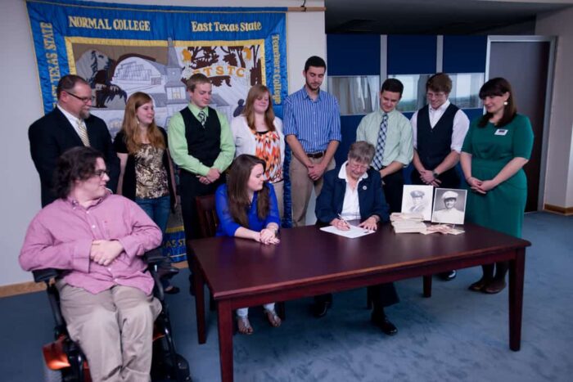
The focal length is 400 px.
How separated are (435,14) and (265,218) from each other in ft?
14.2

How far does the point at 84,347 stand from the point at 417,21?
594cm

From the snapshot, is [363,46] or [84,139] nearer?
[84,139]

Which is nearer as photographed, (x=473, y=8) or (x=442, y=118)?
(x=442, y=118)

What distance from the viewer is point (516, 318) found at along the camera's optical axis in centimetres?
230

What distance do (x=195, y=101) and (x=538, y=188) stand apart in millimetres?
4829

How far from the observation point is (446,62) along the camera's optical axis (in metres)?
5.02

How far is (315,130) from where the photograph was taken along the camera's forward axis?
11.1ft

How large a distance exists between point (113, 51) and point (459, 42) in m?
4.02

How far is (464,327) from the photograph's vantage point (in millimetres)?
2623

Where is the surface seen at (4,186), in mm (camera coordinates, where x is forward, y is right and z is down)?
(3234, -2268, -33)

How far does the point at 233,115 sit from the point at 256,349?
2273 mm

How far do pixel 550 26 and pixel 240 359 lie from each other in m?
5.65

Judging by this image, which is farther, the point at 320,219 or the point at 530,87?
the point at 530,87

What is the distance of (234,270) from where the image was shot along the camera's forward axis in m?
1.83

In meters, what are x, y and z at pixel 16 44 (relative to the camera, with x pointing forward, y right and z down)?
(3.12, -2.09, -1.14)

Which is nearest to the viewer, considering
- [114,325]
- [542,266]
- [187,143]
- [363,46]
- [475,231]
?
[114,325]

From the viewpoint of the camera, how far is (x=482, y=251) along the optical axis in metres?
2.02

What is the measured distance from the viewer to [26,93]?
3199 millimetres

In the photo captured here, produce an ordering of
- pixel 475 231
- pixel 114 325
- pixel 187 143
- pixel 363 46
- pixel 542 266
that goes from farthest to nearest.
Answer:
pixel 363 46
pixel 542 266
pixel 187 143
pixel 475 231
pixel 114 325

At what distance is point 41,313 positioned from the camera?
3.01 m

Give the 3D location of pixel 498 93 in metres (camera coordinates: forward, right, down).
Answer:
(2.78, 1.46, -0.67)

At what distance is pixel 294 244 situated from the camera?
2.15 metres
